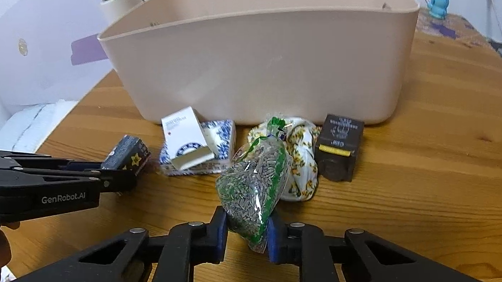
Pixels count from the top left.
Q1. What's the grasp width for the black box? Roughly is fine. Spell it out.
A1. three centimetres

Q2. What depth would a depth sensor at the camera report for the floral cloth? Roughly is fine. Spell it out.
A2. twenty centimetres

